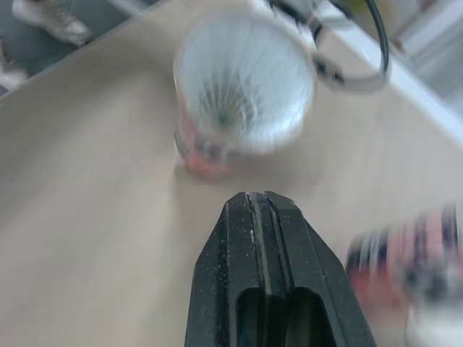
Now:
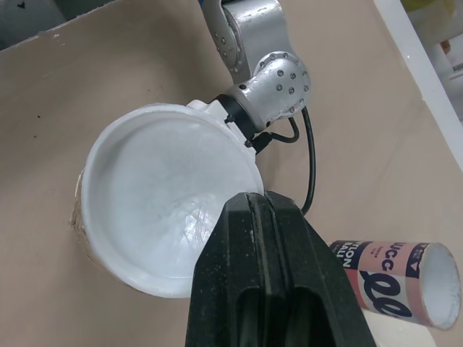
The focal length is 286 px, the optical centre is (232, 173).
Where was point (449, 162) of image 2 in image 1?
[444, 145]
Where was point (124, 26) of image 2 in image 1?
[67, 84]
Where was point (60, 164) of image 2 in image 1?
[11, 240]
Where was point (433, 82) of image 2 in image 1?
[398, 75]
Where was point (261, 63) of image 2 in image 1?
moved
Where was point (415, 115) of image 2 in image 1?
[392, 108]
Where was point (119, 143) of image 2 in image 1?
moved
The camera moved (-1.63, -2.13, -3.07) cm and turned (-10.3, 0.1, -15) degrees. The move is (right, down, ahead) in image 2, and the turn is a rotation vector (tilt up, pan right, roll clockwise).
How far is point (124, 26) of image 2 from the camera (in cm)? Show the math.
Same point in image 1: (67, 84)
Lens distortion: small
Corrected for the turn = (67, 84) rotated by (10.3, -0.1, 15) degrees = (90, -21)
Shift in y = -21 - 26 = -47 px
Pixels from centre = -21 - 173 = -194 px
Depth = (focal length * move down - pixels from centre * move ahead) / shift = (286 * (-2.13) - (-194) * (-3.07)) / (-47) = (-609.18 - 595.58) / (-47) = -1204.76 / (-47) = 25.6 cm
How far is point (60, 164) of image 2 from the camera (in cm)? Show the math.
Same point in image 1: (11, 240)
Lens distortion: small
Corrected for the turn = (11, 240) rotated by (10.3, -0.1, 15) degrees = (9, 129)
Shift in x = 9 - 60 = -51 px
Pixels from centre = 9 - 232 = -223 px
Depth = (focal length * move right - pixels from centre * move ahead) / shift = (286 * (-1.63) - (-223) * (-3.07)) / (-51) = (-466.18 - 684.61) / (-51) = -1150.79 / (-51) = 22.6 cm
